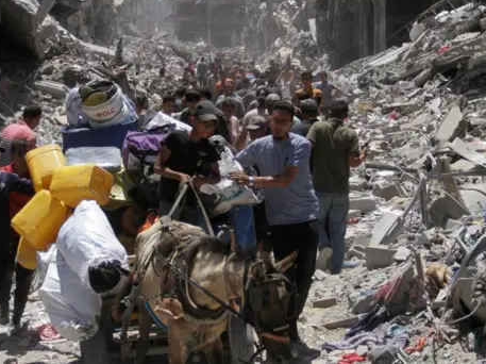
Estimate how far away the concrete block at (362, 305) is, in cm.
653.9
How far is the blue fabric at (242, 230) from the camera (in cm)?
594.9
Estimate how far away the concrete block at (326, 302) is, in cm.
708.6
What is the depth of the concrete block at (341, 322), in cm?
648.4
